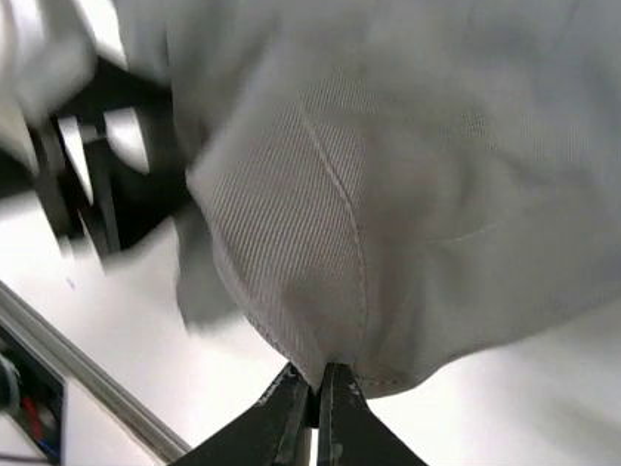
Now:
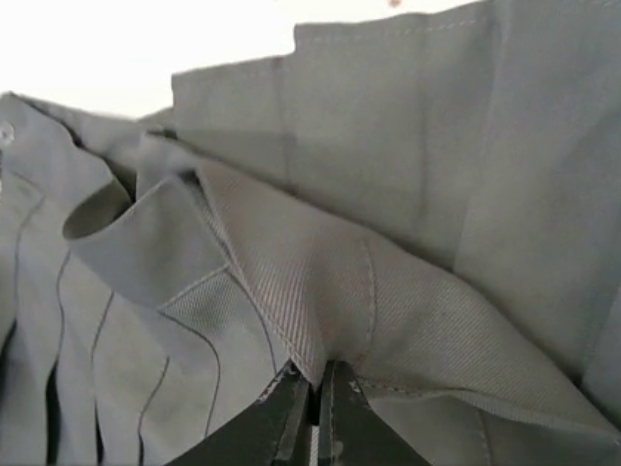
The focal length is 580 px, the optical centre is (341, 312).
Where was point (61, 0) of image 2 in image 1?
out of view
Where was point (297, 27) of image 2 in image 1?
out of view
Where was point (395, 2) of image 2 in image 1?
out of view
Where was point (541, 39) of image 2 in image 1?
out of view
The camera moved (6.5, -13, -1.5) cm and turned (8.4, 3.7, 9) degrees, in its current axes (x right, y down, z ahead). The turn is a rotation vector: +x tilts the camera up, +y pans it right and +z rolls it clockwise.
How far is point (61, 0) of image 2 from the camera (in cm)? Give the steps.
In image 1: out of view, so can't triangulate
Estimated depth: about 31.6 cm
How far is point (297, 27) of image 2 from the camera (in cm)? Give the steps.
In image 1: out of view, so can't triangulate
Estimated depth: about 23.7 cm
